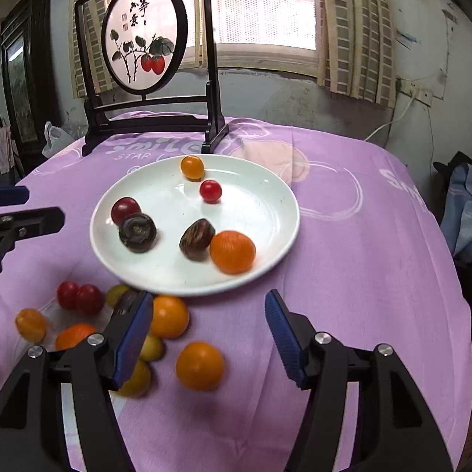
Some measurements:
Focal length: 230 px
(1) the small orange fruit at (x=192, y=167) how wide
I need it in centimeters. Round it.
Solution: 4 centimeters wide.
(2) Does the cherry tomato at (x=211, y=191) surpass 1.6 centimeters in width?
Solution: yes
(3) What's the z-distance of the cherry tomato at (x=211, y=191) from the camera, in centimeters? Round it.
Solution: 29 centimeters from the camera.
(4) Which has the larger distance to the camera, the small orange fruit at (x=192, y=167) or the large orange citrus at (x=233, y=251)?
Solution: The small orange fruit.
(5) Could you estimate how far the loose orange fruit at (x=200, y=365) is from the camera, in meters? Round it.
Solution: Estimated at 0.14 meters.
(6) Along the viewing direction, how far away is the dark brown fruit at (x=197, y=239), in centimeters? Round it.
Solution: 22 centimeters, roughly.
